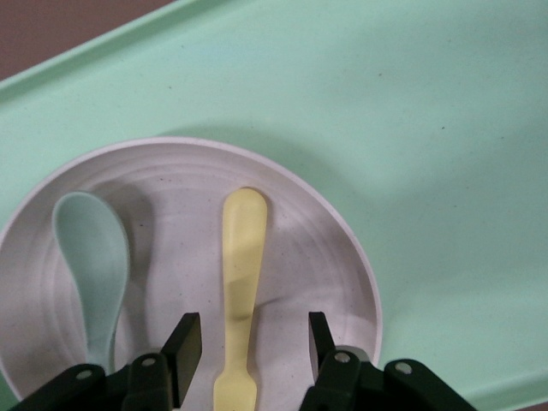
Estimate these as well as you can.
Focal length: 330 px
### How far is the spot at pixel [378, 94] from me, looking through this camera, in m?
Close to 0.162 metres.

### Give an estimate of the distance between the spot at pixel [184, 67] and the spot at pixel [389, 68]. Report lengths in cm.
Approximately 10.0 centimetres.

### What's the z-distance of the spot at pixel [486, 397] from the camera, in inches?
It's roughly 7.8 inches from the lens.

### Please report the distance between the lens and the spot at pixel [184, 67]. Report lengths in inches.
I'd estimate 6.4 inches.

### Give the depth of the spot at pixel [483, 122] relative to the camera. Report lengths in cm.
The spot at pixel [483, 122] sits about 16.4 centimetres away.

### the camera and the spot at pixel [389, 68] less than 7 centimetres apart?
nope

